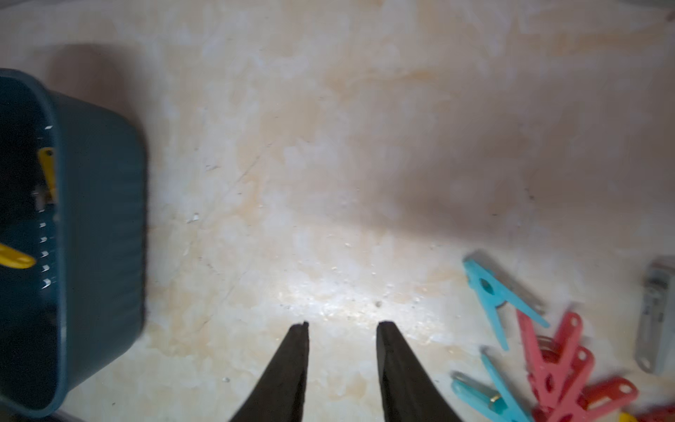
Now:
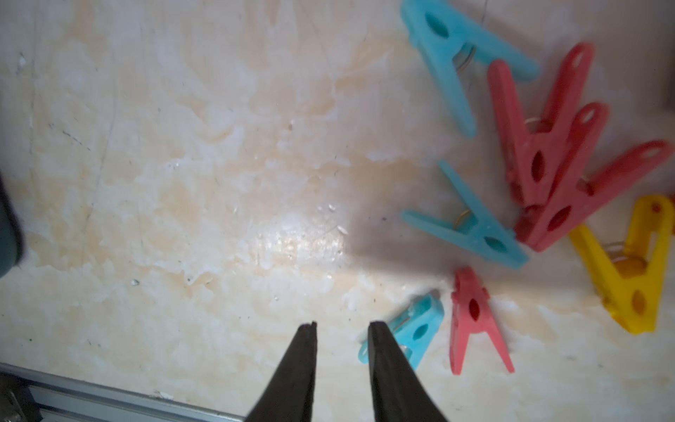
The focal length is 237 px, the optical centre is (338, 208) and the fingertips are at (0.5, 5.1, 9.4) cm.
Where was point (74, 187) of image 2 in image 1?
[201, 301]
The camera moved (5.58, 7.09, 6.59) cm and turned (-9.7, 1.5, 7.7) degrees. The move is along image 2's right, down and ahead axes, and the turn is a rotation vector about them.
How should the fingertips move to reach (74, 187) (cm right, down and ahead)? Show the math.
Same point in image 1: (201, 301)
Lens distortion: small
Without the rotation = (201, 301) rotated by (9.7, -1.5, -7.7) degrees = (211, 275)
Shift in x = 211 - 74 = 137 px
Pixels from centre = 211 - 338 = -127 px
Depth = (focal length * move right - pixels from centre * move ahead) / shift = (237 * 5.58 - (-127) * 6.59) / 137 = (1322.46 - (-836.93)) / 137 = 2159.39 / 137 = 15.8 cm
Right of the camera = (x - centre x) * depth / focal length = (74 - 338) * 15.8 / 237 = -17.6 cm
Down from the camera = (y - centre y) * depth / focal length = (187 - 208) * 15.8 / 237 = -1.4 cm
Offset = (right, down, depth) - fingertips = (-17.6, -1.4, 15.8) - (0.5, 5.1, 9.4) = (-18.1, -6.5, 6.4) cm
Between the fingers? no
